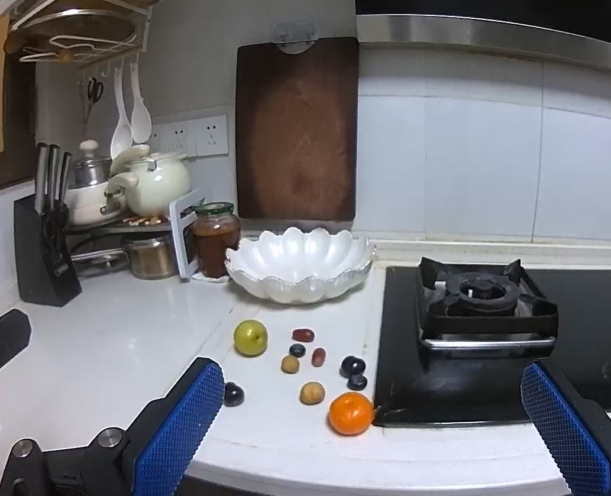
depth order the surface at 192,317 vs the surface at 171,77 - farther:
The surface at 171,77
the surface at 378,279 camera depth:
69.9 cm
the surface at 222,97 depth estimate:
77.8 cm
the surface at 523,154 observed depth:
65.7 cm
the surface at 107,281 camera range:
76.7 cm
